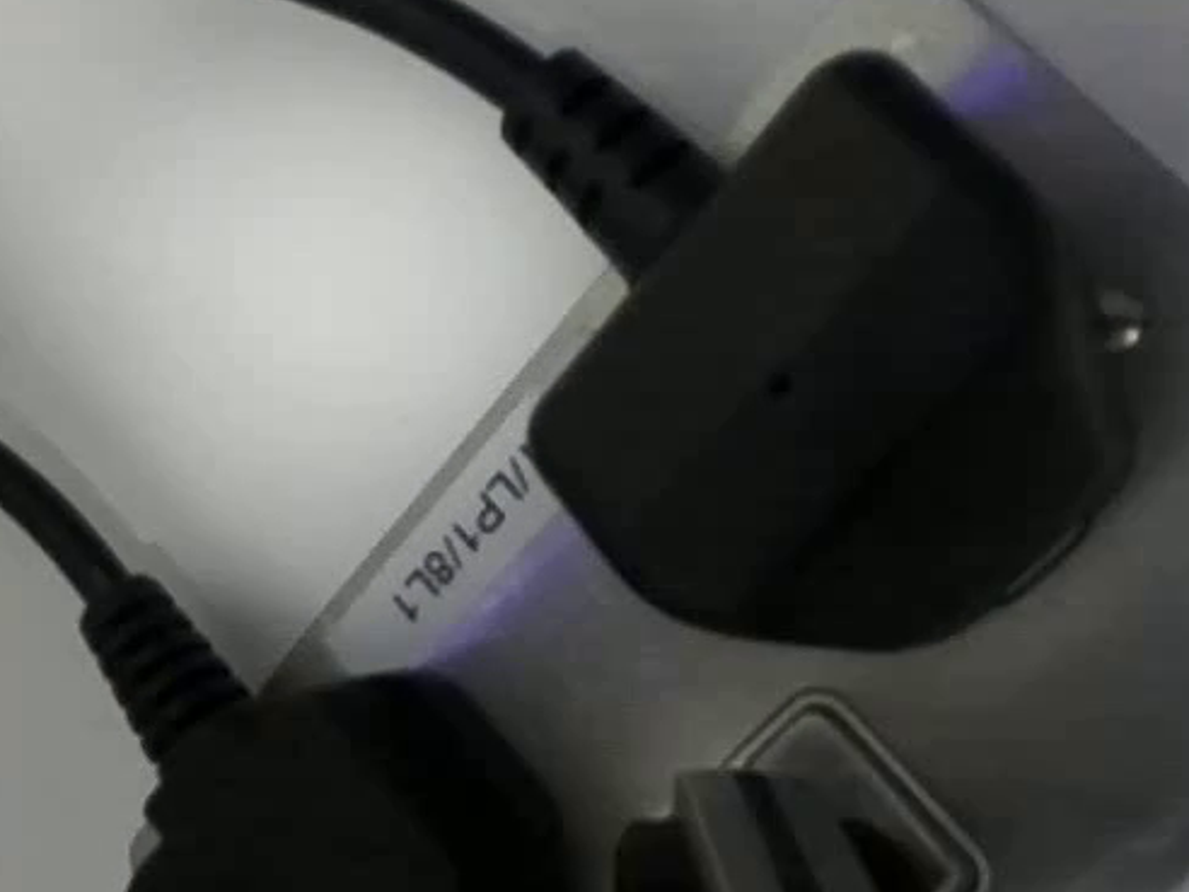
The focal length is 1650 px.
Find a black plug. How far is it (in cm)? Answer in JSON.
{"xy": [827, 431], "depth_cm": 14.7}
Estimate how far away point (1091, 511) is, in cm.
15.2
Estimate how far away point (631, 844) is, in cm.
15.5
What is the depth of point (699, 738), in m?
0.183
